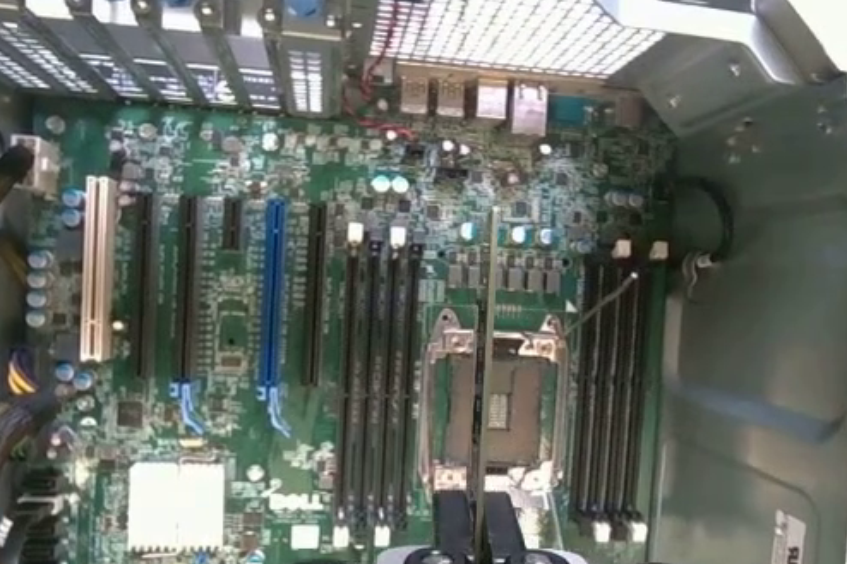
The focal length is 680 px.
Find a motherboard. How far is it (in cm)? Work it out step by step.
Position in the image: (256, 288)
Opposite edges: (52, 383), (658, 377)
Span in the image = sqrt((658 - 52)^2 + (383 - 377)^2) = 606 px
Actual span: about 30.6 cm
Depth = focal length * actual span / span in the image = 680 * 30.6 / 606 = 34.3 cm
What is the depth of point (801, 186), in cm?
25.8
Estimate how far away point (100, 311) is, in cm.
30.8
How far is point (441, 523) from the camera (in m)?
0.133
